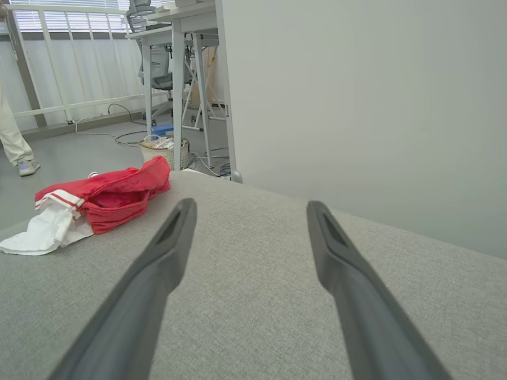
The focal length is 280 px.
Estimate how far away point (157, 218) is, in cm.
42.4
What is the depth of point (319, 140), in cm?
65.6
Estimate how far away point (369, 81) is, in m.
0.53
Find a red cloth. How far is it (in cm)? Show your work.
Position in the image: (107, 196)
Endpoints: (99, 175), (114, 226)
Size in pixels = sqrt((114 - 99)^2 + (226 - 175)^2) = 53 px
Physical size ≈ 7.7 cm
Depth = focal length * physical size / size in pixels = 280 * 7.7 / 53 = 40.7 cm
